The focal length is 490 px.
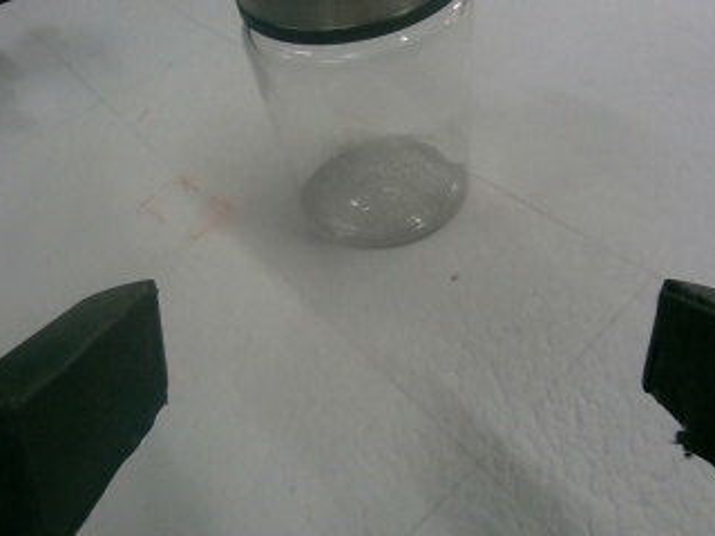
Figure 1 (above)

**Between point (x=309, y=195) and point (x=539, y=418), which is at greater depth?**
point (x=309, y=195)

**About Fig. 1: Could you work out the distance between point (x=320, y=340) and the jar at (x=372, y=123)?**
roughly 7.6 cm

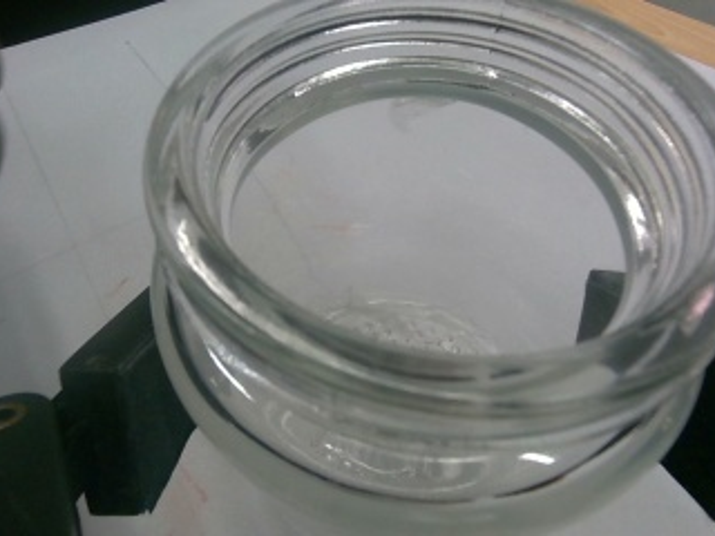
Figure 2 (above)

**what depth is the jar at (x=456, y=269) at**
roughly 23.1 cm

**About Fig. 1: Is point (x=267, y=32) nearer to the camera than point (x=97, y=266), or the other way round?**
point (x=267, y=32)

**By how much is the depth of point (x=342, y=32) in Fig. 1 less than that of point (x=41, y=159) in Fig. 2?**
16.3 cm

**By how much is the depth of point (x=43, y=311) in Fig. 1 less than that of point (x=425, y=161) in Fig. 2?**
7.4 cm

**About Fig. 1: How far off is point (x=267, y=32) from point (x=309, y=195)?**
roughly 6.5 cm

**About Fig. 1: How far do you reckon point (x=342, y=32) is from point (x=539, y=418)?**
roughly 12.3 cm

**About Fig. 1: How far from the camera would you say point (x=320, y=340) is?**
roughly 17.3 cm

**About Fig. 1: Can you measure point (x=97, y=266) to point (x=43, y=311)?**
roughly 2.8 cm

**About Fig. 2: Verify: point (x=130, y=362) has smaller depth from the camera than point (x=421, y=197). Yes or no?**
yes

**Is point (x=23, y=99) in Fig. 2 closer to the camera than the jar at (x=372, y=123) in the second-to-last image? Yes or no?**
no

